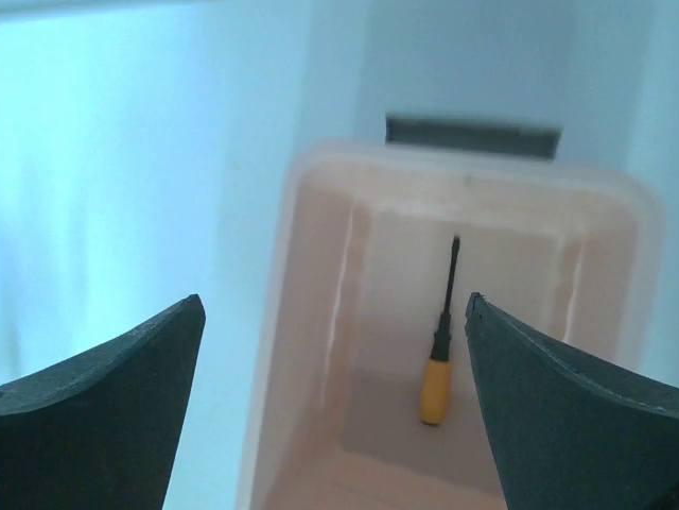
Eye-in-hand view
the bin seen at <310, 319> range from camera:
34.9 cm.
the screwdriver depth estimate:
39.3 cm.
